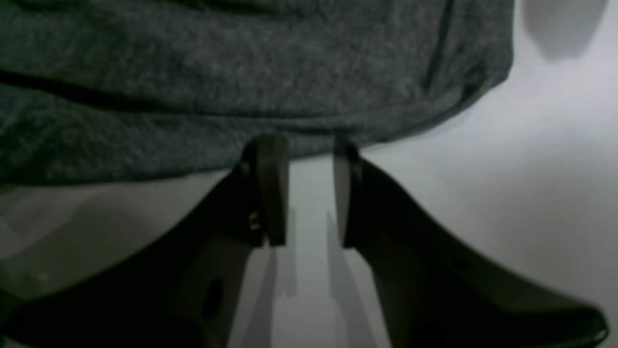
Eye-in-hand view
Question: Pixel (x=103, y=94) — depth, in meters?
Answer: 0.142

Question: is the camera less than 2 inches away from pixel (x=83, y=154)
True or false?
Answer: false

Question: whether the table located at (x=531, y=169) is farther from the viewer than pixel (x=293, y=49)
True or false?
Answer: true

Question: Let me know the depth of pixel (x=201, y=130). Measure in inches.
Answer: 5.8

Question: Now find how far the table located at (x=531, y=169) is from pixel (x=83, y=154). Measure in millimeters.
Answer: 270

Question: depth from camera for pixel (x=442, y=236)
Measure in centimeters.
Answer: 6.1

